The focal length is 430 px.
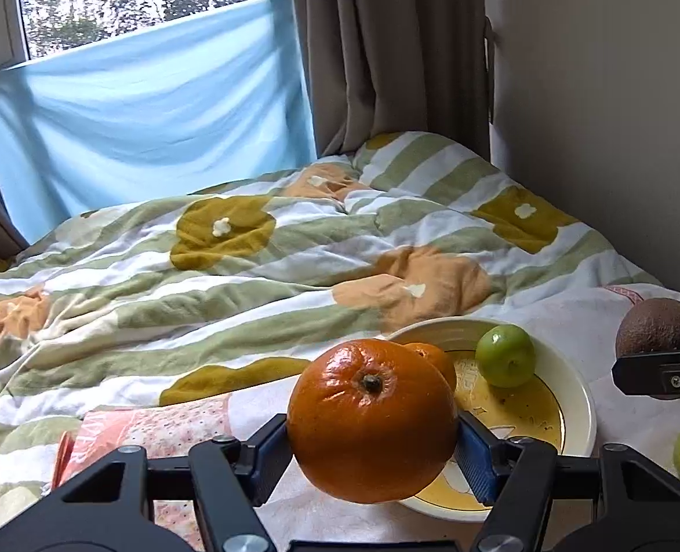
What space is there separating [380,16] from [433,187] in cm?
53.3

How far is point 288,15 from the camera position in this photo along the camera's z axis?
1.230 meters

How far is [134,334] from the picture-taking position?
753 millimetres

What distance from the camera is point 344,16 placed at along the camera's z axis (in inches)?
41.44

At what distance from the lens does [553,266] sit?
0.766 m

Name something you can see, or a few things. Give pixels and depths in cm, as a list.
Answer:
- bowl [574,402]: 30.1 cm
- large orange [372,421]: 11.5 cm

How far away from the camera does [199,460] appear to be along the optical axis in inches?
3.55

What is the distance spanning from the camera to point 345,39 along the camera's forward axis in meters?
1.088

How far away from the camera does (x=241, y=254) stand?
0.893 metres

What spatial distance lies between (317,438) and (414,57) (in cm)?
130.4

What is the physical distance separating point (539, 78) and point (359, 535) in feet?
4.222

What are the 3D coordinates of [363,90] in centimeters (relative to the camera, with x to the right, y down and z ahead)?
(6.0, -53.8, 116.9)

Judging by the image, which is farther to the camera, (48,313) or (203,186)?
(203,186)

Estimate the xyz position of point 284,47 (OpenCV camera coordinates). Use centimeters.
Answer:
(-19.6, -77.1, 130.1)

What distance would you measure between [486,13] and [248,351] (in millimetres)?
1318

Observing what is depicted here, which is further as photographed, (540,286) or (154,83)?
(154,83)

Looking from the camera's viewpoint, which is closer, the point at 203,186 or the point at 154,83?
the point at 154,83

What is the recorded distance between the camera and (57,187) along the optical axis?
1285 millimetres
